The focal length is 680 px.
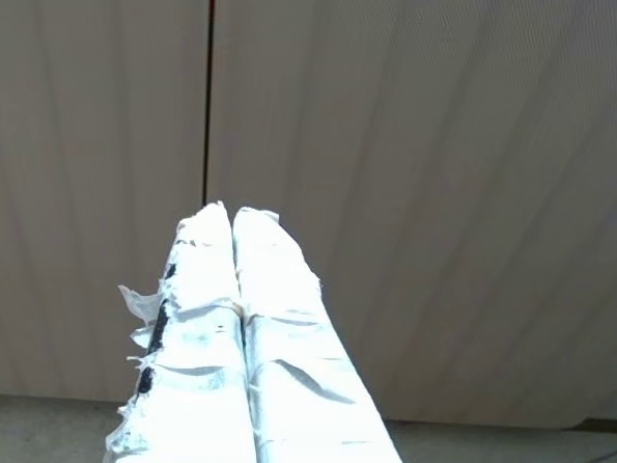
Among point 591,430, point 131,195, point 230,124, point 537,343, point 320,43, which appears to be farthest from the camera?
point 591,430

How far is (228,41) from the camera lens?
396 millimetres

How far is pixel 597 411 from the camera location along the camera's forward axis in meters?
0.82

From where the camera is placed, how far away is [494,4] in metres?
0.39

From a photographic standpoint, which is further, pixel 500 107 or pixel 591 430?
pixel 591 430

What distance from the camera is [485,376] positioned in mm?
708

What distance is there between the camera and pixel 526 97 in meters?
0.44

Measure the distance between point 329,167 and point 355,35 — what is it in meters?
0.10

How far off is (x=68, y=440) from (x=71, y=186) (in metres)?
0.40

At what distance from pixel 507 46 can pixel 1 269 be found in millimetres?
416

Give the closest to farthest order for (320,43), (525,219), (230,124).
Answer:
(320,43)
(230,124)
(525,219)

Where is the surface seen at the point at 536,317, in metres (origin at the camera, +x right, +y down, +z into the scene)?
(0.192, 0.075, 0.628)

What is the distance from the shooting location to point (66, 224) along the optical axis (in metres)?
0.51

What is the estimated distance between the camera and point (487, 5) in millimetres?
394

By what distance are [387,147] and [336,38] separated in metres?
0.09

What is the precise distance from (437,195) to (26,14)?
0.30 meters

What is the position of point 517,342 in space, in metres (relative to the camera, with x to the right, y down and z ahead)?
(0.186, 0.102, 0.657)

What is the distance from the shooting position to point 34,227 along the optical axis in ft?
1.66

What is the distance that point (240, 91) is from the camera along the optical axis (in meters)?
0.42

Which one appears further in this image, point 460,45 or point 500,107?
point 500,107

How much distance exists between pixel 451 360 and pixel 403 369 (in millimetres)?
45

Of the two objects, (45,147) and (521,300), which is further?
(521,300)

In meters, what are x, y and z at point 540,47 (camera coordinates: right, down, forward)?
(0.126, -0.102, 0.418)
